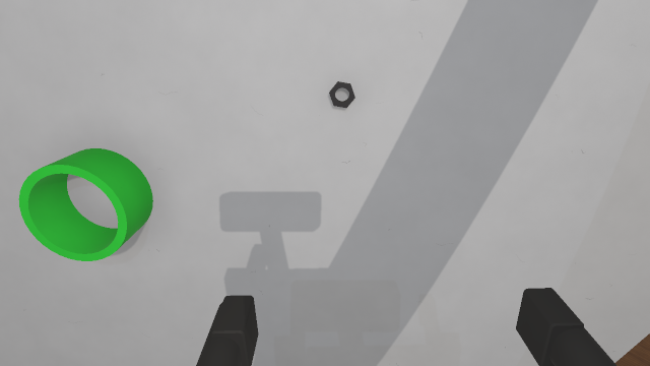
How much distance lies between the spot at column 387, row 74 and the nut near column 345, row 102, point to point?
Approx. 42 millimetres.

Please compare the spot at column 77, row 341 and the spot at column 74, row 232 and say which is nearer to the camera.
The spot at column 74, row 232.

quick q: the nut near column 345, row 102 under 100 millimetres from the cam?
Nope.

How far would I have to move to get from the spot at column 320, row 44 to the spot at column 473, row 105 in a straight line?
Approx. 140 millimetres.

what is distance of the spot at column 25, row 230 to the camera
Approx. 380 millimetres.

